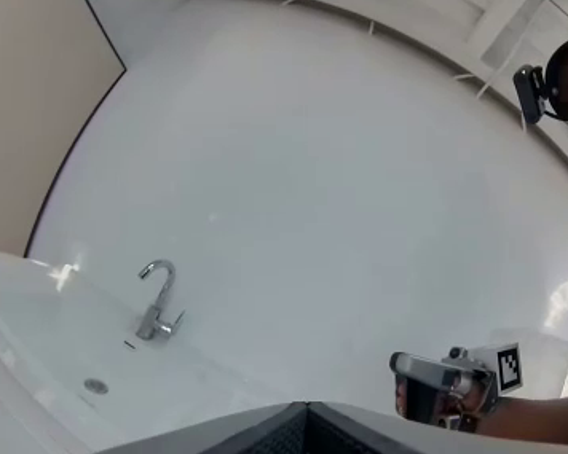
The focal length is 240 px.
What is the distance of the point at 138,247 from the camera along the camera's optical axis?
0.845 m

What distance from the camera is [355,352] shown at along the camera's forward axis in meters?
0.721

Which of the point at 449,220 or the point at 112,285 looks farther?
the point at 449,220

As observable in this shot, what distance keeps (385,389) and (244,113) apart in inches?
49.29

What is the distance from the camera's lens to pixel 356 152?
3.295ft

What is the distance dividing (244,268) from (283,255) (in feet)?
0.461

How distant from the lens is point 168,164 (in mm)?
967

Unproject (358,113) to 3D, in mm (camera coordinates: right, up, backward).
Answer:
(329, 537, -1084)

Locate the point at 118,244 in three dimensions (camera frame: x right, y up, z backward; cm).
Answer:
(-63.6, -4.0, -84.8)

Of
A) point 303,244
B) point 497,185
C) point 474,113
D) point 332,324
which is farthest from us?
point 474,113

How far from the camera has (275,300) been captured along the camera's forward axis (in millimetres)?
785

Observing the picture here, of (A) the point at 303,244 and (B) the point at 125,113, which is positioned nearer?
(A) the point at 303,244

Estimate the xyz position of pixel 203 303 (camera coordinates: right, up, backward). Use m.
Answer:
(-0.281, -0.252, -0.777)

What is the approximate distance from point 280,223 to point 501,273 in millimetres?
1006

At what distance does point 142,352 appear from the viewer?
622mm

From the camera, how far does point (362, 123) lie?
1064mm

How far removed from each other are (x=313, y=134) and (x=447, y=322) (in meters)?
0.944

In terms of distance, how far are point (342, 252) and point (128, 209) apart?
2.770 feet

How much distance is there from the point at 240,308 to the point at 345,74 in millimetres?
1238

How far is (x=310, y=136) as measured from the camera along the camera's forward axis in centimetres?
102.4

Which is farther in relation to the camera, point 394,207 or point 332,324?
point 394,207

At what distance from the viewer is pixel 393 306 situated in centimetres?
77.8

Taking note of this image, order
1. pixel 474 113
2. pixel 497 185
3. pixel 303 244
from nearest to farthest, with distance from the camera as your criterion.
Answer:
pixel 303 244, pixel 497 185, pixel 474 113
